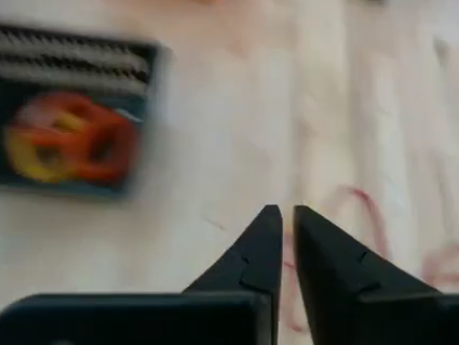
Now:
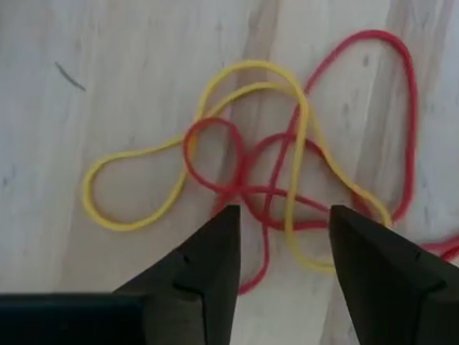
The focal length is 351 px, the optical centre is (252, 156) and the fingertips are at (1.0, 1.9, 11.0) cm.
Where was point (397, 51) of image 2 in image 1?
[363, 201]
